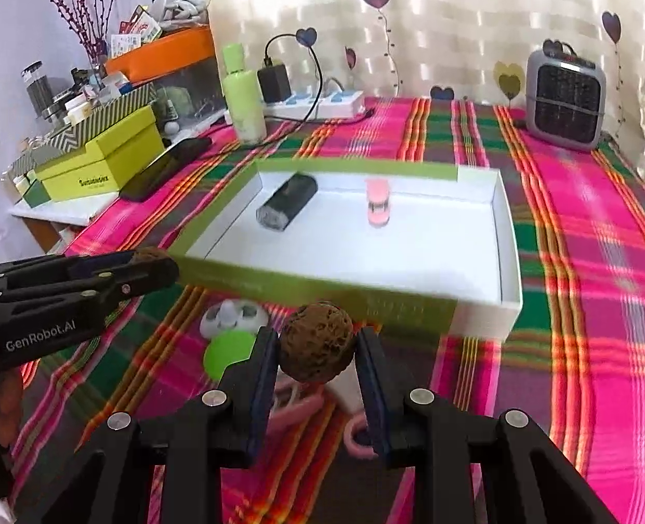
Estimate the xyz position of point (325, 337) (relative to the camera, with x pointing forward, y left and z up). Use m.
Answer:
(0.108, -0.001, -0.026)

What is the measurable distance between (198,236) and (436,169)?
0.21 metres

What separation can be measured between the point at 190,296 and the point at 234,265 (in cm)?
6.5

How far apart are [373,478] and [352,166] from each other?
249mm

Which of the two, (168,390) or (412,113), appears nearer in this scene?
(168,390)

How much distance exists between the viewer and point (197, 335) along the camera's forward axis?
210mm

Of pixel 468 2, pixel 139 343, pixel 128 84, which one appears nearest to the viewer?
pixel 139 343

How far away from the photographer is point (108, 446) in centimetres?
5.3

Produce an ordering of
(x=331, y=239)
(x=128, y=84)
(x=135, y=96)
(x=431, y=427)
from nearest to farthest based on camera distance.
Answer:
(x=431, y=427) → (x=331, y=239) → (x=135, y=96) → (x=128, y=84)

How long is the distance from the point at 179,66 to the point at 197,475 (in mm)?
679

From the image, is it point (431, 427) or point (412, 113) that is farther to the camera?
point (412, 113)

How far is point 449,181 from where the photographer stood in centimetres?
25.9

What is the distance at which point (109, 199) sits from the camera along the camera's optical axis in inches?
16.58

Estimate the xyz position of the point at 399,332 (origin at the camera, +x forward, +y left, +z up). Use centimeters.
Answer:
(18.7, -4.7, -4.3)

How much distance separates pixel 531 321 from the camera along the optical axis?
17.2cm

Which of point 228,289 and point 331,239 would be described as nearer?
point 228,289

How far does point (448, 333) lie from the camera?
0.18 metres

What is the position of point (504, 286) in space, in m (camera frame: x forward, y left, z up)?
(0.185, -0.119, -0.017)

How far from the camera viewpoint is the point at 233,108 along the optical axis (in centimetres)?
41.1

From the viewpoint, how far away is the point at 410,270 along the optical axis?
0.22 m

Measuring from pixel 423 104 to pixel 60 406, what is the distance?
0.63 meters

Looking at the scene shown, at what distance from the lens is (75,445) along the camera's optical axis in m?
0.15

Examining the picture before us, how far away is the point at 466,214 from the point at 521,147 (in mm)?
191
